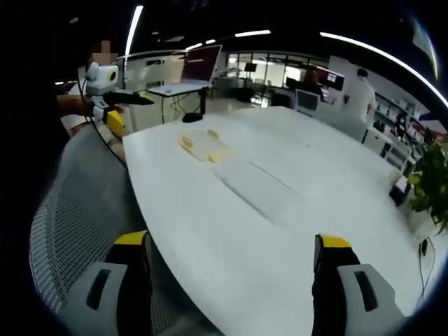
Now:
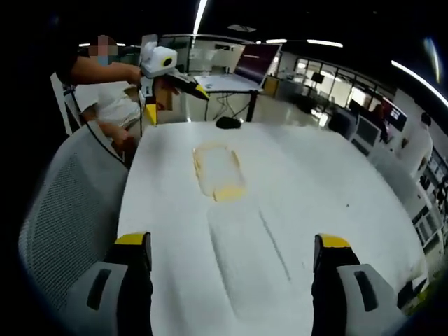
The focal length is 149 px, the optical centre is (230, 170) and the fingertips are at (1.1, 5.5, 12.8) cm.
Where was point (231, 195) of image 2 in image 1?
[224, 156]
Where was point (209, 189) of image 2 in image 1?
[204, 156]
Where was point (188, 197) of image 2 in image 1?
[191, 165]
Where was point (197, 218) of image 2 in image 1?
[206, 175]
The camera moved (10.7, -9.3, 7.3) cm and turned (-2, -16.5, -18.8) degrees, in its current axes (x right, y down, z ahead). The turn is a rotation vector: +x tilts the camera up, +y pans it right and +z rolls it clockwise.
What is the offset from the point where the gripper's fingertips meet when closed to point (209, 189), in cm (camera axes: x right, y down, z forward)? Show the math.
Match in image 1: (204, 156)
Lens distortion: small
Corrected for the turn = (204, 156) rotated by (2, 16.5, 18.8) degrees = (253, 150)
Disparity in x = 253 − 209 = 44 px
Pixels from centre = 253 − 230 = 23 px
Depth = (focal length × move right − pixels from centre × move ahead) ÷ disparity = (149 × 10.7 − 23 × 7.3) ÷ 44 = (1594.3 − 167.9) ÷ 44 = 1426.4 ÷ 44 = 32.4 cm
Right of the camera = (x − centre x) × depth ÷ focal length = (209 − 230) × 32.4 ÷ 149 = -4.6 cm
Down from the camera = (y − centre y) × depth ÷ focal length = (189 − 170) × 32.4 ÷ 149 = 4.1 cm
From the fingertips = (right, down, depth) − fingertips = (-4.6, 4.1, 32.4) − (1.1, 5.5, 12.8) = (-5.7, -1.4, 19.6) cm
Between the fingers? no
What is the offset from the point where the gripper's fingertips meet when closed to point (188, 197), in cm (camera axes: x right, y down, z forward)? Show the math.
Match in image 1: (191, 165)
Lens distortion: small
Corrected for the turn = (191, 165) rotated by (2, 16.5, 18.8) degrees = (238, 155)
Disparity in x = 238 − 188 = 50 px
Pixels from centre = 238 − 230 = 8 px
Depth = (focal length × move right − pixels from centre × move ahead) ÷ disparity = (149 × 10.7 − 8 × 7.3) ÷ 50 = (1594.3 − 58.4) ÷ 50 = 1535.9 ÷ 50 = 30.7 cm
Right of the camera ≈ -8.9 cm
Down from the camera ≈ 5.7 cm
From the fingertips = (right, down, depth) − fingertips = (-8.9, 5.7, 30.7) − (1.1, 5.5, 12.8) = (-10.0, 0.2, 17.9) cm
Between the fingers? no
